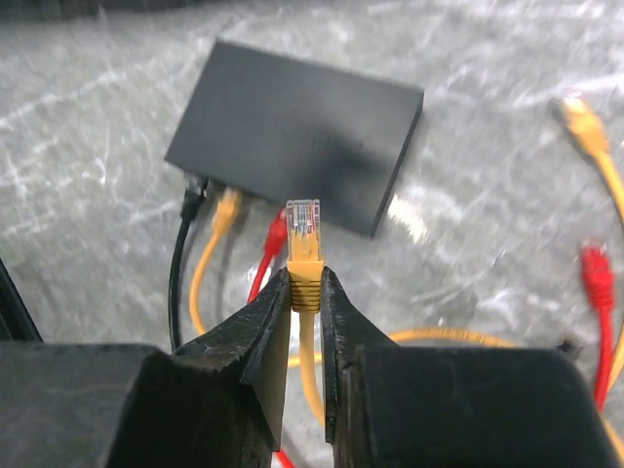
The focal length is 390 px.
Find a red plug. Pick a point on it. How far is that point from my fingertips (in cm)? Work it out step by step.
Where the fingertips would meet: at (305, 279), depth ≈ 14.9 cm
Red plug: at (597, 273), depth ≈ 21.5 cm
Ahead = object depth - fingertip depth = 21.5 - 14.9 = 6.6 cm
Right of the fingertips ≈ 16.3 cm
Down from the fingertips ≈ 0.5 cm
Total distance = sqrt(ahead^2 + right^2 + down^2) = sqrt(6.6^2 + 16.3^2 + 0.5^2) = 17.6 cm
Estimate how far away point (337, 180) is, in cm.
24.5
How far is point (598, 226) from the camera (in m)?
0.230
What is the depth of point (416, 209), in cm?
25.5
